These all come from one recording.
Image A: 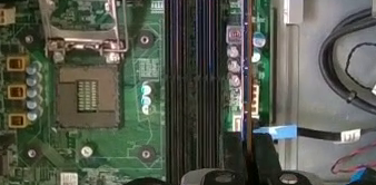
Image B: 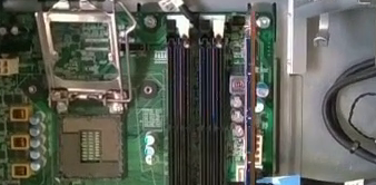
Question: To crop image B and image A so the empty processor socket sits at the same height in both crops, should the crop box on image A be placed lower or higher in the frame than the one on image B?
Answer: Higher.

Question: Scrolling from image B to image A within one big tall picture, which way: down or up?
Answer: Down.

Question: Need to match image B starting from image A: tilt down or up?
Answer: Up.

